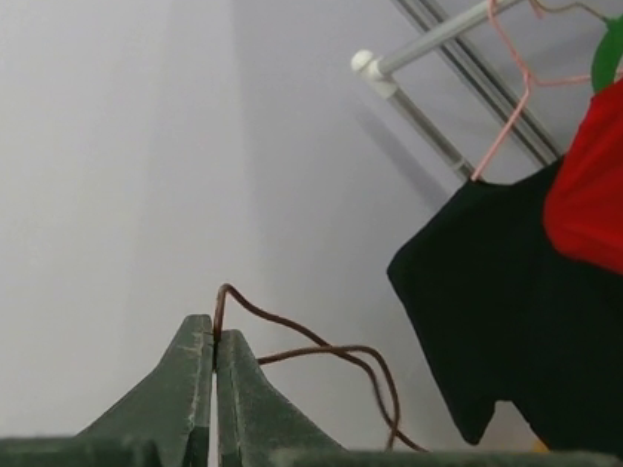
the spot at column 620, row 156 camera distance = 0.658 m.
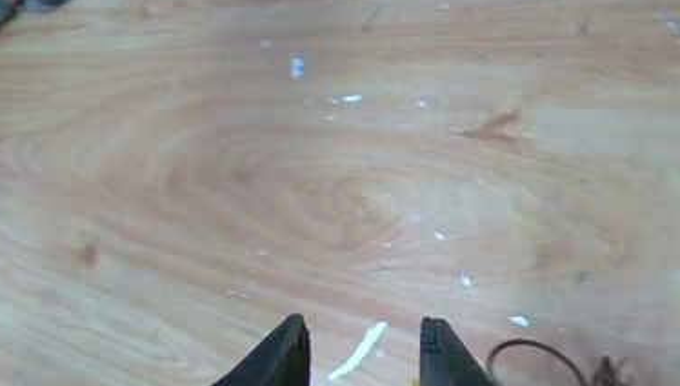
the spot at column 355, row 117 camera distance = 0.332 m.
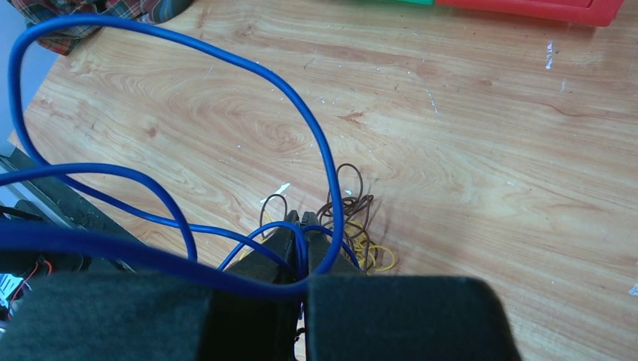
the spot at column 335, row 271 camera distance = 0.081 m.
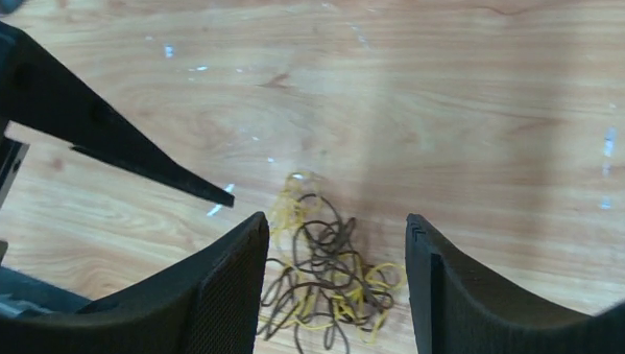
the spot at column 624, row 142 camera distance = 0.215 m.
